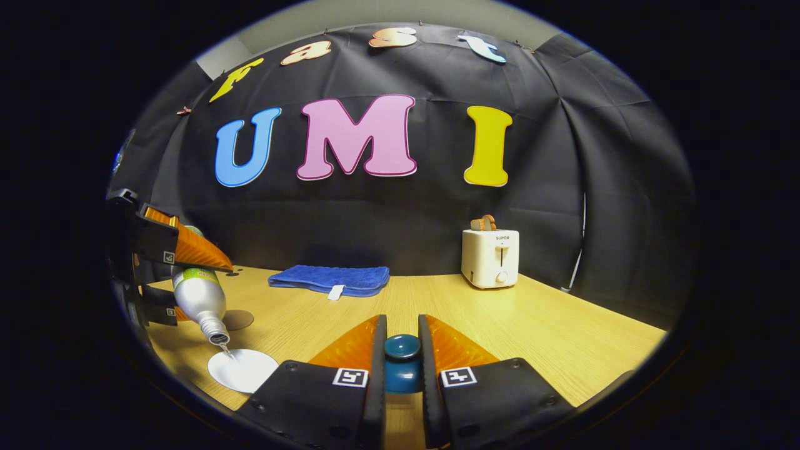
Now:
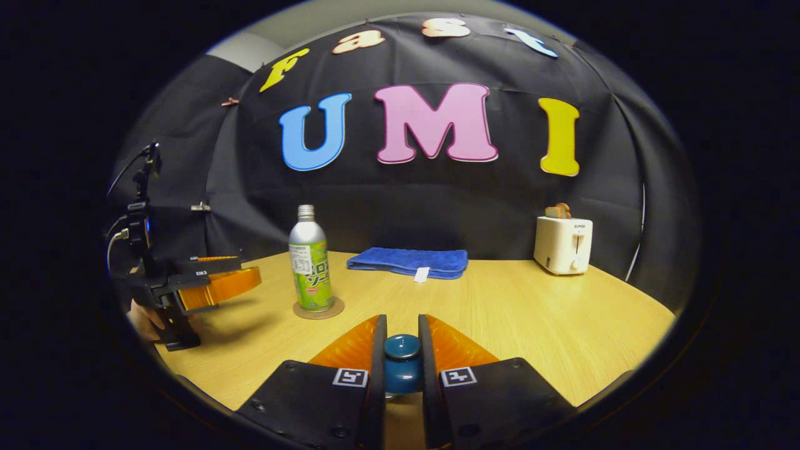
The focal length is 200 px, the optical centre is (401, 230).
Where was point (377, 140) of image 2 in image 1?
[298, 156]
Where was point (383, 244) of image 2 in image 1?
[305, 261]
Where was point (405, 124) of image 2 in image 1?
[326, 139]
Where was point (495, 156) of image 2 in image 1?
[413, 170]
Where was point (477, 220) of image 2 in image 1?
[396, 235]
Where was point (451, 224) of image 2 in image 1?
[370, 240]
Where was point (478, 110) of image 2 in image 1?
[400, 122]
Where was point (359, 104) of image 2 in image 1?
[287, 119]
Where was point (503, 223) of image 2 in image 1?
[425, 237]
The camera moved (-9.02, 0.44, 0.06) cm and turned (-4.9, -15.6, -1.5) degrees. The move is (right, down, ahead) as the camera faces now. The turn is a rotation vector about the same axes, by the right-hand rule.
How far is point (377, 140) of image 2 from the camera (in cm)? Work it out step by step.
In image 1: (298, 156)
Lens distortion: too large to triangulate
Depth ≈ 57.9 cm
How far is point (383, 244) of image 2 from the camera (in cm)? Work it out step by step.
In image 1: (305, 261)
Lens distortion: too large to triangulate
Depth ≈ 72.2 cm
